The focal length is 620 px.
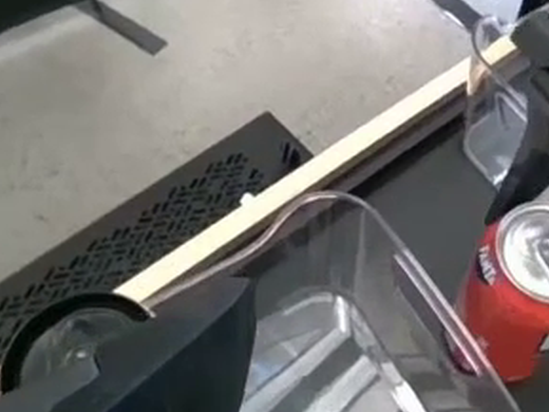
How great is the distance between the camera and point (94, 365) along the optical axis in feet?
0.252

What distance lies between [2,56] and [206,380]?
1.773 metres

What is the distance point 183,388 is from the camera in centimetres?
8.1

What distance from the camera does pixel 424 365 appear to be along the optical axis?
0.372 m

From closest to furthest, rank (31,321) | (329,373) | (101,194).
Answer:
(31,321)
(329,373)
(101,194)

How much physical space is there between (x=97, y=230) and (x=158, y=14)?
1.105 metres

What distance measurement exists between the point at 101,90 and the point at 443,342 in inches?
56.62

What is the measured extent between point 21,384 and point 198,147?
1.278 m

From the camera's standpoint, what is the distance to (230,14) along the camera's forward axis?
1696 mm

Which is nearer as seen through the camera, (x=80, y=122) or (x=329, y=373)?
(x=329, y=373)

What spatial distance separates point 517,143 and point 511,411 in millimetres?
183

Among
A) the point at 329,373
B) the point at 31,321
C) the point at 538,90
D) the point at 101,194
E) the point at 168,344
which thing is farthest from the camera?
the point at 101,194

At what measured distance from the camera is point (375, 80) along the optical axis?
1.548 m

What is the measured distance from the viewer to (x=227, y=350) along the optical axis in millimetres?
94

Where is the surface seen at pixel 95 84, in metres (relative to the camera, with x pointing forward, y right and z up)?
(1.610, -0.428, 0.299)

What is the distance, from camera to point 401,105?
45.8cm

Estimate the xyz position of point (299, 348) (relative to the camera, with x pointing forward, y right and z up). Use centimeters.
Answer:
(38.6, 1.7, -8.9)

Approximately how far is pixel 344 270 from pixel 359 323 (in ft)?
0.121

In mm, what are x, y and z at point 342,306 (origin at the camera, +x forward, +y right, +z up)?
(398, 45, -65)

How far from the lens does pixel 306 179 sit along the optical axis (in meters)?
0.432

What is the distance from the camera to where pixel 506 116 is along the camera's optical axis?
365 mm

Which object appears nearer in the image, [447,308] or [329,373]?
[447,308]

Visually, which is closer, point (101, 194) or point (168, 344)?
point (168, 344)
